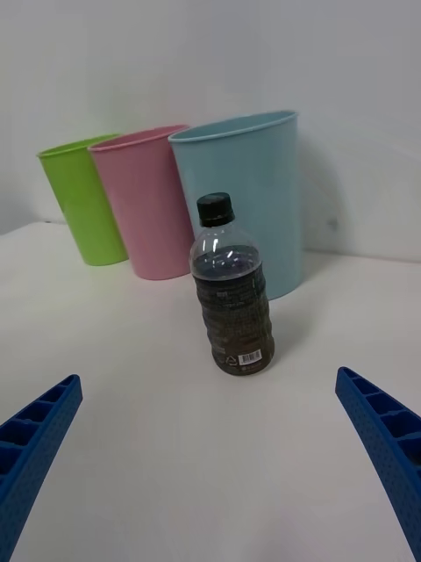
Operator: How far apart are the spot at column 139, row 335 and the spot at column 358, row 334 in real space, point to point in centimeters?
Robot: Roughly 27.2 cm
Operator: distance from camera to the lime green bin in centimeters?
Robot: Roughly 62.0 cm
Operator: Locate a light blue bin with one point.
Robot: column 246, row 198
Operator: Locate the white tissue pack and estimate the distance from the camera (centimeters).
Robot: Can't see any white tissue pack
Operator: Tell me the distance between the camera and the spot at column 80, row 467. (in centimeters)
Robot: Roughly 30.5 cm
